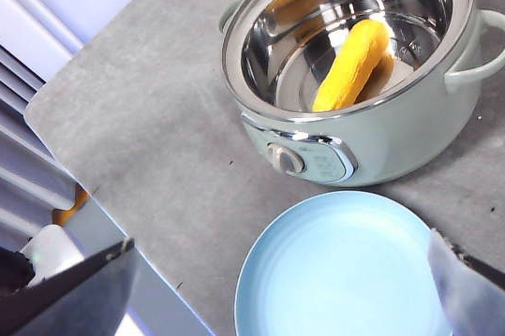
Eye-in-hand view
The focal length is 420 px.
Compared with the jaws, the yellow corn @ 362,51 is off to the right.
The side-to-side move that centers the gripper on the plate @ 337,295 is 47mm to the right.
The distance between the lens and the yellow corn @ 362,51 is 420mm.
